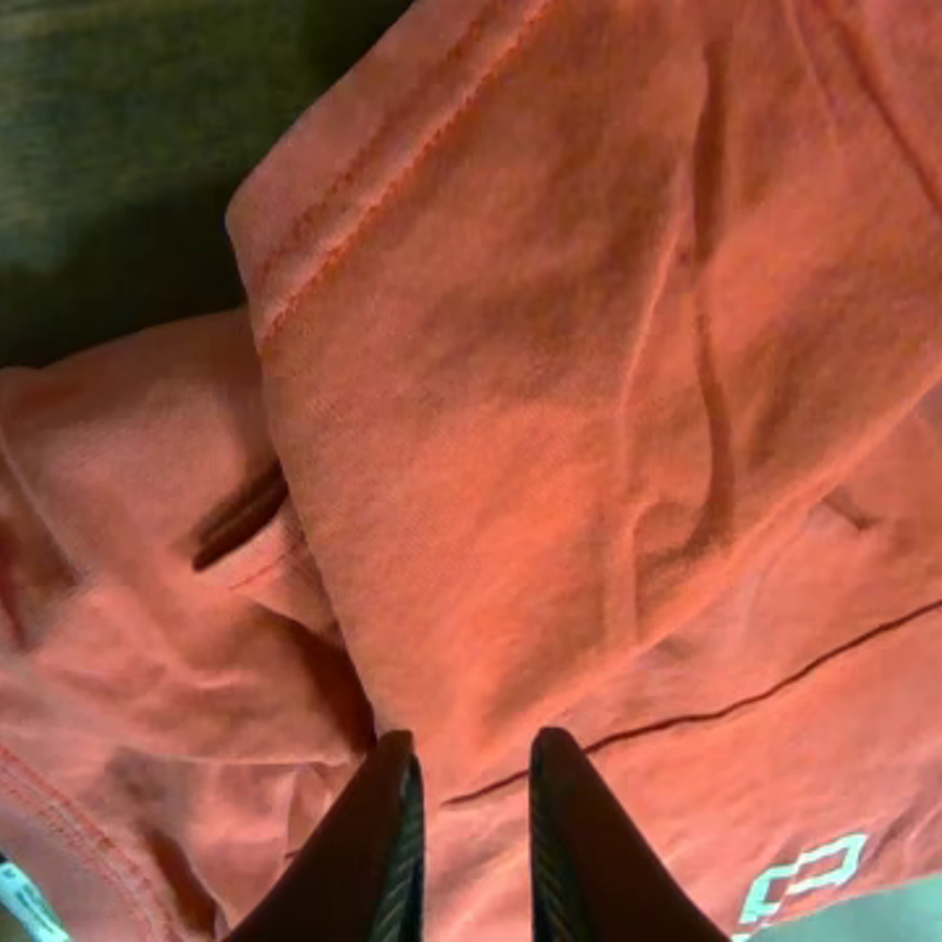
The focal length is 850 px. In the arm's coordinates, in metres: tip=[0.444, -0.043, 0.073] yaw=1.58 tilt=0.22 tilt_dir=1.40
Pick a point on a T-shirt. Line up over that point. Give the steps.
T-shirt: at (692, 344)
Where the gripper would land: (408, 520)
Offset right in the picture ≈ 0.053 m
Offset up in the picture ≈ 0.024 m
Picture right, in the arm's axes = (cos(yaw), sin(yaw)) = (cos(1.58), sin(1.58)) = (-0.009, 1.000)
Picture up, in the arm's axes = (-sin(yaw), cos(yaw)) = (-1.000, -0.009)
Move = offset right · picture right + offset up · picture up = 0.053 · (-0.009, 1.000) + 0.024 · (-1.000, -0.009) = (-0.024, 0.053) m
New position = tip + move = (0.444, -0.043) + (-0.024, 0.053) = (0.420, 0.010) m
Distance to move = √((-0.024)² + 0.053²) = 0.058 m
Already lined up (within 0.02 m)? 0.058 ≥ 0.02, so no
